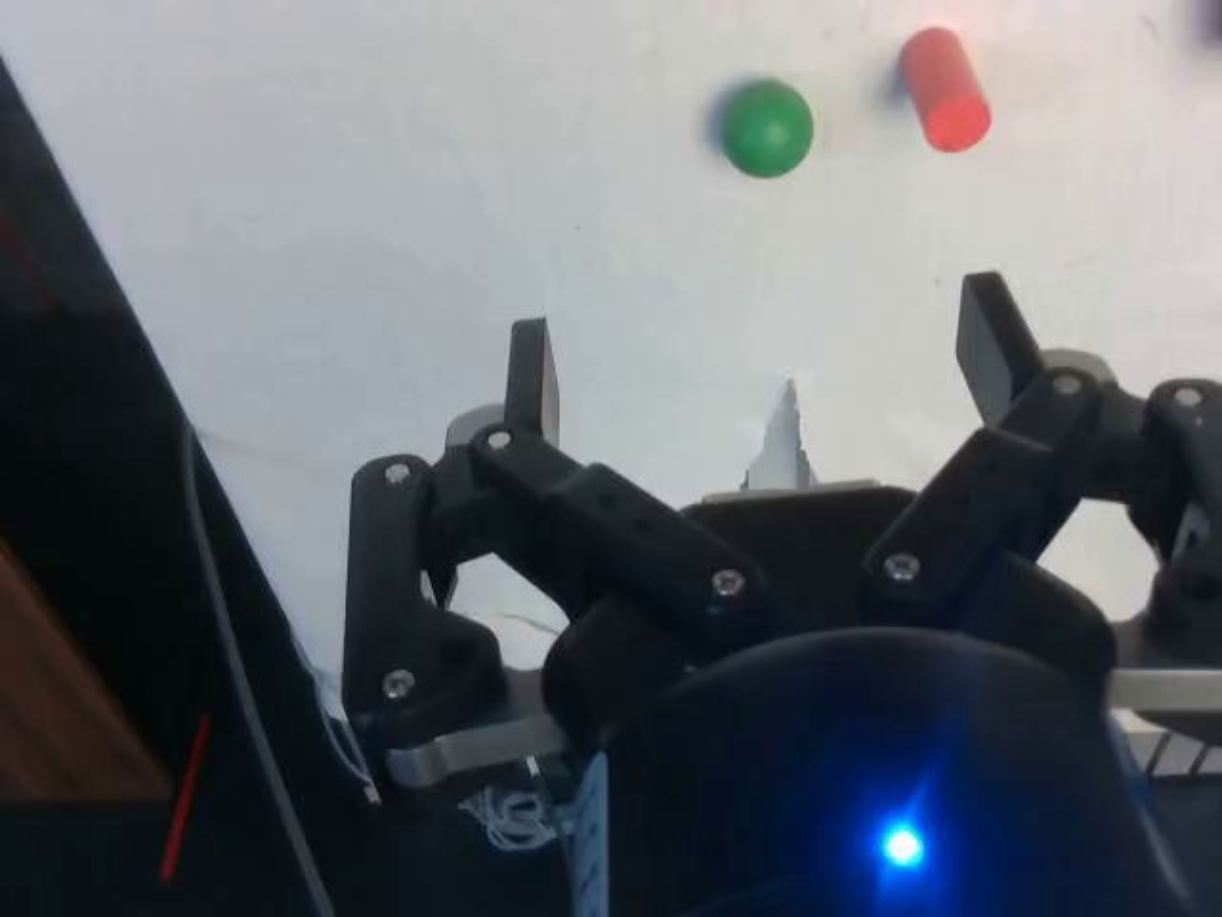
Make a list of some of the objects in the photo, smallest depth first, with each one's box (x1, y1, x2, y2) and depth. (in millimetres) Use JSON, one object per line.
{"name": "red cylinder", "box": [901, 27, 991, 153], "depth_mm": 502}
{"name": "green ball", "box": [722, 80, 813, 178], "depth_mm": 532}
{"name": "white cable bundle", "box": [458, 787, 558, 854], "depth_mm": 1040}
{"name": "red stick", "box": [160, 714, 210, 885], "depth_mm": 1129}
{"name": "brown wooden board", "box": [0, 543, 172, 802], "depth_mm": 1143}

